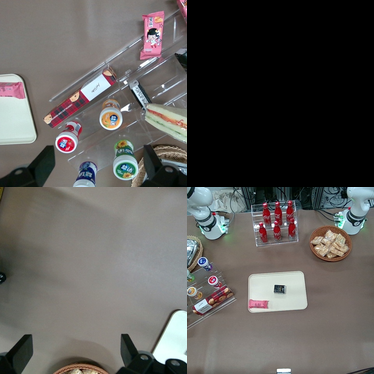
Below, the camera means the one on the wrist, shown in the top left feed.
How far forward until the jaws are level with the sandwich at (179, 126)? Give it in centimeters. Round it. 15
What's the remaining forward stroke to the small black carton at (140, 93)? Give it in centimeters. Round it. 22
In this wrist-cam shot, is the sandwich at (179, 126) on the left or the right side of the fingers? right
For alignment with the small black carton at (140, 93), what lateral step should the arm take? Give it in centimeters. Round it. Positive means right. 8
